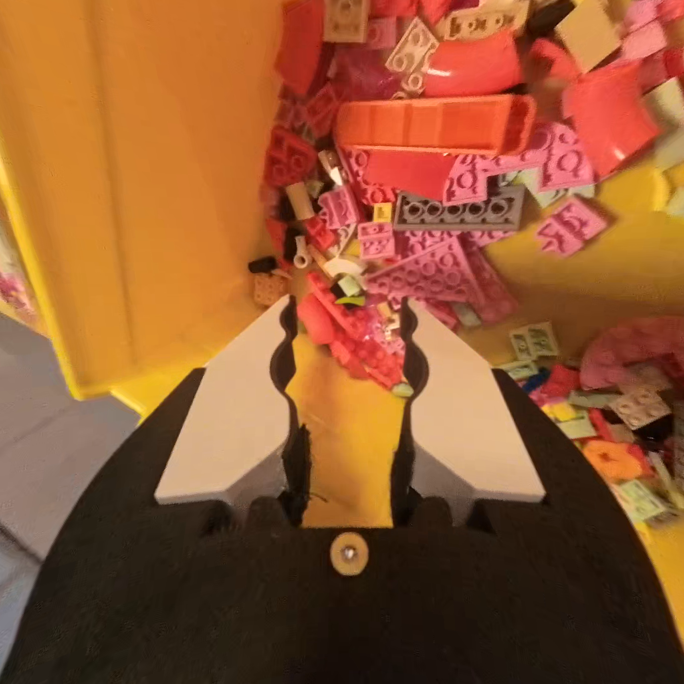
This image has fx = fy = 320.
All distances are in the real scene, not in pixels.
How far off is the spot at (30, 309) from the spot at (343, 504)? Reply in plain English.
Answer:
The vector from the spot at (343, 504) to the spot at (30, 309) has a length of 23 centimetres.
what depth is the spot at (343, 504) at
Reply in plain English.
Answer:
The spot at (343, 504) lies at roughly 14 centimetres from the camera.
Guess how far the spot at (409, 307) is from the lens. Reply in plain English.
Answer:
Along the camera's viewing axis, the spot at (409, 307) is 12 centimetres out.
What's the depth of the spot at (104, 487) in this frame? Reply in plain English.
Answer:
The range from the camera to the spot at (104, 487) is 7 centimetres.
